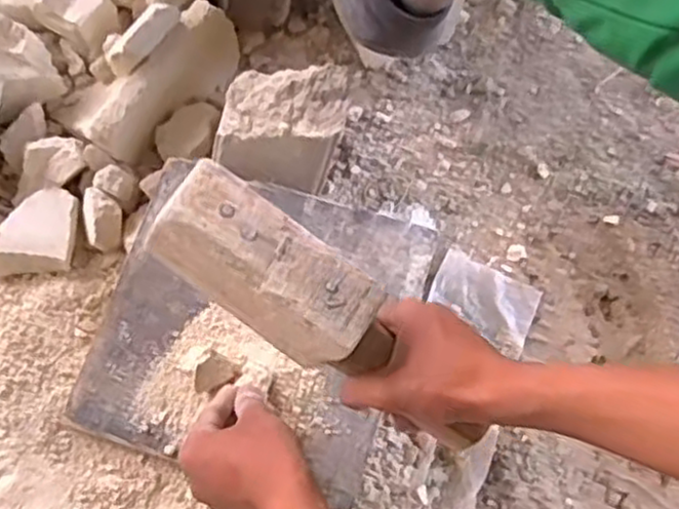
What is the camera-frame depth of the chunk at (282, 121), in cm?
66.2
